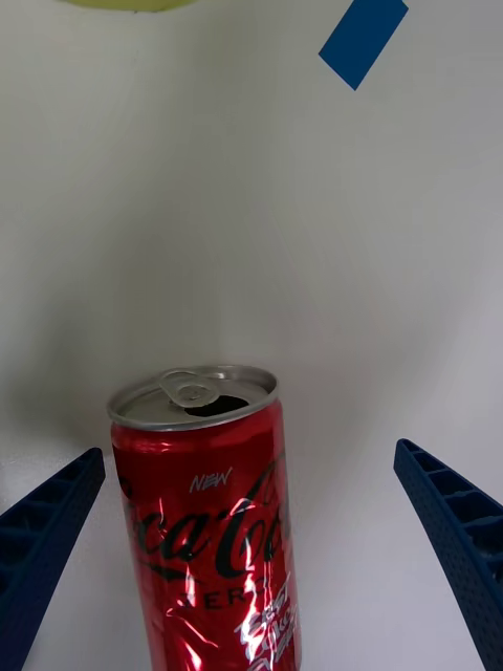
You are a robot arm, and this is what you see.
closest between the spot at pixel <312, 596> and the spot at pixel <254, 221>	The spot at pixel <254, 221>
farther one between the spot at pixel <132, 435> and the spot at pixel <170, 3>	The spot at pixel <170, 3>
the spot at pixel <246, 527> distance from lens	11.1 centimetres
distance from the spot at pixel <312, 596> to the spot at pixel <170, 3>	24.2 centimetres
depth to the spot at pixel <331, 78>	15.2 centimetres
the spot at pixel <340, 121> depth from viewpoint	15.6 centimetres
